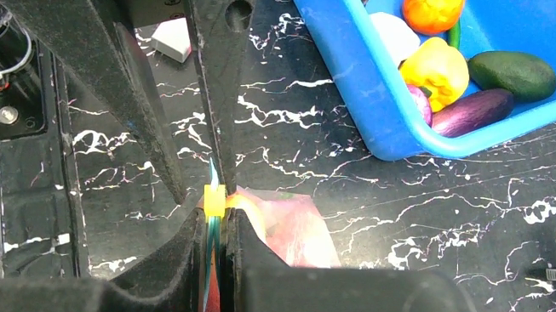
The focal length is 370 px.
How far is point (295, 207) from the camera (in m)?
0.40
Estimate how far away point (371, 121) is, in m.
0.40
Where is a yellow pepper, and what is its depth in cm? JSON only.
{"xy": [433, 70], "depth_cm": 40.1}
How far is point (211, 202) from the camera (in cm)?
13.7
